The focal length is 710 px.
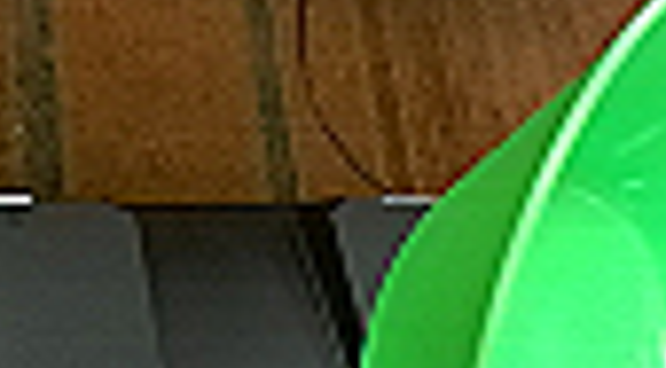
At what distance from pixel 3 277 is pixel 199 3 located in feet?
1.975

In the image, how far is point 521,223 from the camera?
120 mm

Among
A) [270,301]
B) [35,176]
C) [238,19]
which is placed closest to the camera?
[270,301]

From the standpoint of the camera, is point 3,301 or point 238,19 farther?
point 238,19

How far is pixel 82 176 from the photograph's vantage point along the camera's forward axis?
2.699 feet

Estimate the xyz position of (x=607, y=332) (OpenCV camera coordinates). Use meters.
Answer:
(0.070, 0.038, 0.185)

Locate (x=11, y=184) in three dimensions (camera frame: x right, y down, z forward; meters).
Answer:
(-0.358, 0.000, 0.772)

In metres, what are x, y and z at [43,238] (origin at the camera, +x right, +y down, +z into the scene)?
(-0.212, 0.040, 0.505)

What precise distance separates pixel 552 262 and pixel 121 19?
32.90 inches

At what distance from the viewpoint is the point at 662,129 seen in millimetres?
173

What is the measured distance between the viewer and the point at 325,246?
2.204 feet

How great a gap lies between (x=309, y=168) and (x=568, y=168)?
0.851 meters

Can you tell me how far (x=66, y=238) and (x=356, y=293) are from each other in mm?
262

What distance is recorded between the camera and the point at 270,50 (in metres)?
1.041

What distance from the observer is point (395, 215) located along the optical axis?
28.25 inches

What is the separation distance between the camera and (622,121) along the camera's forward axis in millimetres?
170

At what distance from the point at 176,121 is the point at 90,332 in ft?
1.517

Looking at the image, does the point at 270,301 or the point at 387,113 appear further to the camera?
the point at 387,113

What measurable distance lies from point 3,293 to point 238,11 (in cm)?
64.6

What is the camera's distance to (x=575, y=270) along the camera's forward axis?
0.182m

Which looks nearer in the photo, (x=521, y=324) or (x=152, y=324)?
(x=521, y=324)

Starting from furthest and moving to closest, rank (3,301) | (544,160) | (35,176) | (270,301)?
(35,176)
(270,301)
(3,301)
(544,160)

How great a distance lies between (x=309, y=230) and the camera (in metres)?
0.688
